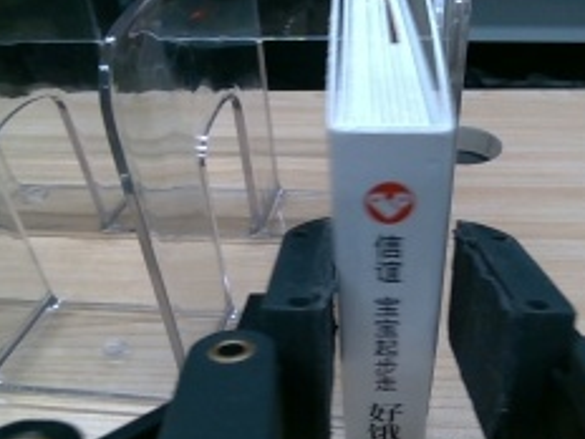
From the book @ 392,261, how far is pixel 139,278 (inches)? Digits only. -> 8
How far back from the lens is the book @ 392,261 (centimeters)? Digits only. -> 7
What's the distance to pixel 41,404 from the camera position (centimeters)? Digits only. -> 21
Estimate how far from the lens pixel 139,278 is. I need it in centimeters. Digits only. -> 26
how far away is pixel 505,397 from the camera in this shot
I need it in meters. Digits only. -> 0.07
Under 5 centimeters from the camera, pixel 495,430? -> no
